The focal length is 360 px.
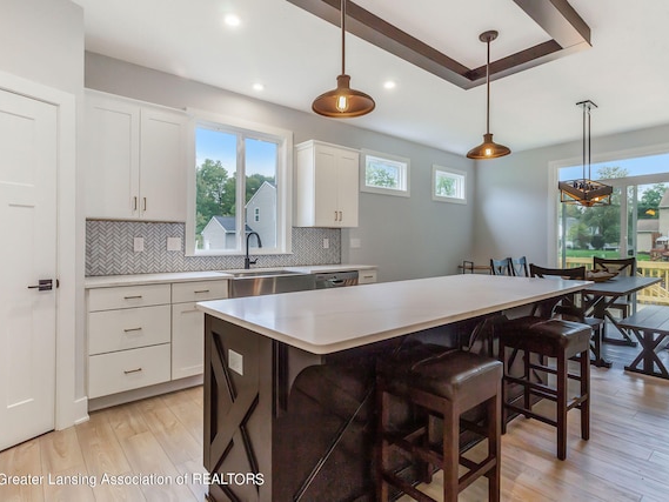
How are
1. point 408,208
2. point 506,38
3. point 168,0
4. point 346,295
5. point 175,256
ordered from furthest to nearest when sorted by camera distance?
point 408,208, point 175,256, point 506,38, point 168,0, point 346,295

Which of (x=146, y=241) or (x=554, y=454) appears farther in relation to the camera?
(x=146, y=241)

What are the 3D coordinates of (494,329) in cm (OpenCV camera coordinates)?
(102, 50, 228)

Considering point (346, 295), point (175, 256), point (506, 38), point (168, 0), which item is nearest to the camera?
point (346, 295)

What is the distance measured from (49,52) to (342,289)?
2.38 meters

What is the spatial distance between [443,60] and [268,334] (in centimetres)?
283

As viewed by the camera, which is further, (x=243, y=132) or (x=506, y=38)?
(x=243, y=132)

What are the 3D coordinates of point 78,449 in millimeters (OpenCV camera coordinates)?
(-1497, 1161, 2100)

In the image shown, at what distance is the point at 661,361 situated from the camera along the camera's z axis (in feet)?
11.3

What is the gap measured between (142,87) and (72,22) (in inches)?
32.2

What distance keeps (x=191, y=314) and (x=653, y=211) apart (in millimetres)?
5955

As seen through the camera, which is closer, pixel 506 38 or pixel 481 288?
pixel 481 288

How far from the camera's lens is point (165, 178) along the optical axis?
3139mm

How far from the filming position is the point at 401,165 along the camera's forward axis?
217 inches

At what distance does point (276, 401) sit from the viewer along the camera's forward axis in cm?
130

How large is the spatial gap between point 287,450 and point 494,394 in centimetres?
87

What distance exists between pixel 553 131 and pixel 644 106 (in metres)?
1.04

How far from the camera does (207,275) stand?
3.10m

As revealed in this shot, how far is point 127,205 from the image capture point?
2.92m

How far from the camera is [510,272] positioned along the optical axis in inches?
191

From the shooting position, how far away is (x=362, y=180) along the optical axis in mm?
4941

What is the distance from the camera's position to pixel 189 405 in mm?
2707

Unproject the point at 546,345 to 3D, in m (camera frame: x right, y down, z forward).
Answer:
(1.21, 0.54, 2.06)
